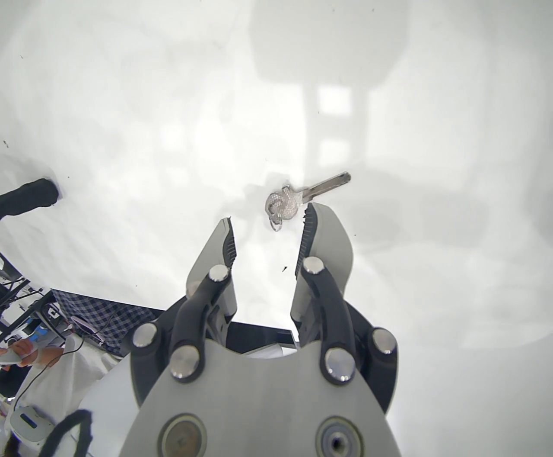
the key at <298, 197> to the spot at <82, 297> straight line (cm)	73.8
viewer distance to the key at <298, 197> (cm)	14.8
lens-to-spot at <178, 365> distance (cm)	5.5
distance between the spot at <178, 365> and the spot at <452, 113> (cm)	15.7
